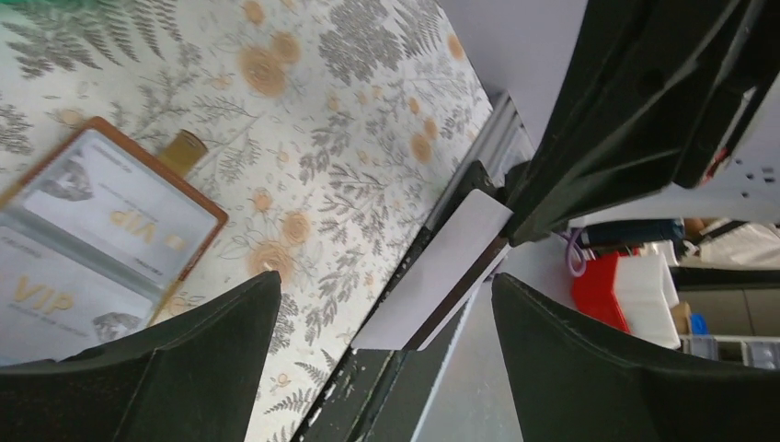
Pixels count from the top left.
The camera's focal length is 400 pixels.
Q: gripper pushed 4.2in where it points... still short of the card at (96, 193)? True or false?
A: false
Q: How much do the fingers need to go left or right to get in line with the card at (96, 193) (inches)? Tell me briefly.
A: 6.9in left, approximately.
